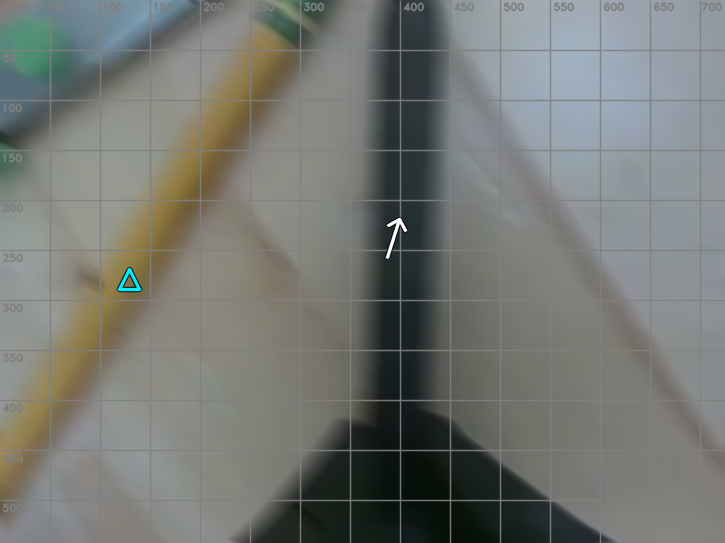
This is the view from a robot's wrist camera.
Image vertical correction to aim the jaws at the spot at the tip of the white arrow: up
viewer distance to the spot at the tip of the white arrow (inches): 3.7
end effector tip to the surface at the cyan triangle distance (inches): 2.1
